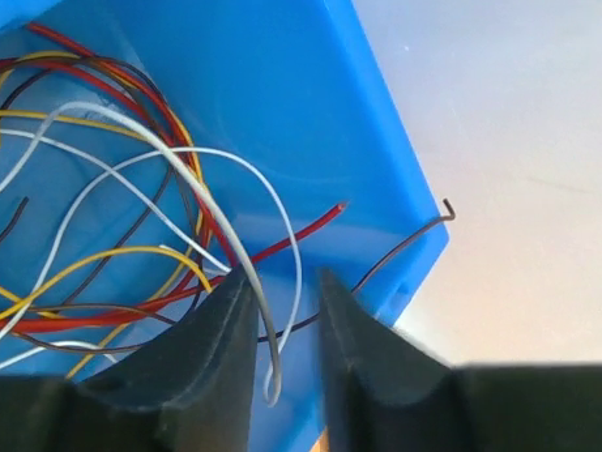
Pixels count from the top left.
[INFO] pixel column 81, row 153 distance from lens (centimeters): 22
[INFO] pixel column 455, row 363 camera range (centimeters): 39
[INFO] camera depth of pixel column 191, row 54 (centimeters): 21
